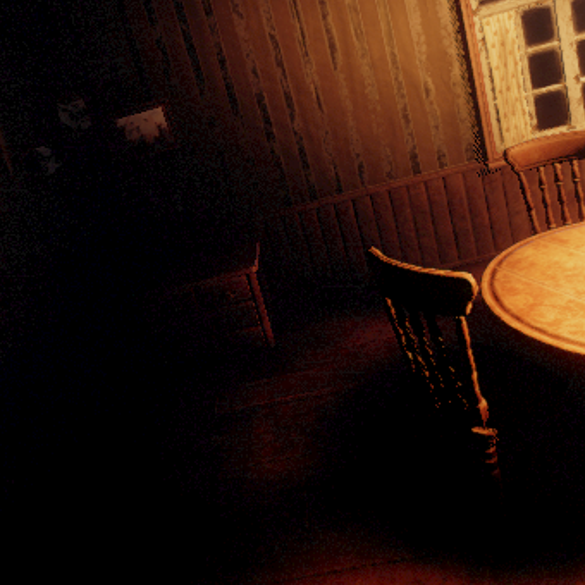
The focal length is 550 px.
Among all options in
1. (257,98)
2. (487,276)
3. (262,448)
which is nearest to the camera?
(487,276)

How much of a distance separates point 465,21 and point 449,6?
0.60 ft

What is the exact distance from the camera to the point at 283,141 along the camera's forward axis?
14.6 feet

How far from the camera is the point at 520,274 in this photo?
282 cm

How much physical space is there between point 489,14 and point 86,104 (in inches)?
130

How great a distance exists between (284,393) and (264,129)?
2.08 meters

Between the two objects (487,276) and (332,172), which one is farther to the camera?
(332,172)

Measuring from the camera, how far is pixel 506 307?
259 centimetres

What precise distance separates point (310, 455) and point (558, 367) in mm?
1523

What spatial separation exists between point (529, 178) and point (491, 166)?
39 cm

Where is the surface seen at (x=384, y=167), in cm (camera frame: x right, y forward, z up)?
(77, 458, 108)

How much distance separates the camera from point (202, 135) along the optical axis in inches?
174

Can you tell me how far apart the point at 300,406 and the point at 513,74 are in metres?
3.02

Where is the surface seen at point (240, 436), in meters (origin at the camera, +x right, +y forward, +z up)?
(-0.34, 3.57, -0.83)

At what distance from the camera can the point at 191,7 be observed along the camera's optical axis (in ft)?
13.1

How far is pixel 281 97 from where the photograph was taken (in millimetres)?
4304

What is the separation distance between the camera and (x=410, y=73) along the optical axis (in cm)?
426

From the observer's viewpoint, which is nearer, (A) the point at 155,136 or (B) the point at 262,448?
(B) the point at 262,448

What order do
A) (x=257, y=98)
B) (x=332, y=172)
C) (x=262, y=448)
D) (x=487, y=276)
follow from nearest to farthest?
(x=487, y=276) < (x=262, y=448) < (x=257, y=98) < (x=332, y=172)

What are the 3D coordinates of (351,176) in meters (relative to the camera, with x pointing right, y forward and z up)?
(0.49, 4.60, 1.01)

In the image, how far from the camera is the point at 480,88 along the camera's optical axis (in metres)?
4.25

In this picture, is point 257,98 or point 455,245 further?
point 455,245

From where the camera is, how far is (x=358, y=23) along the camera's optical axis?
408 cm
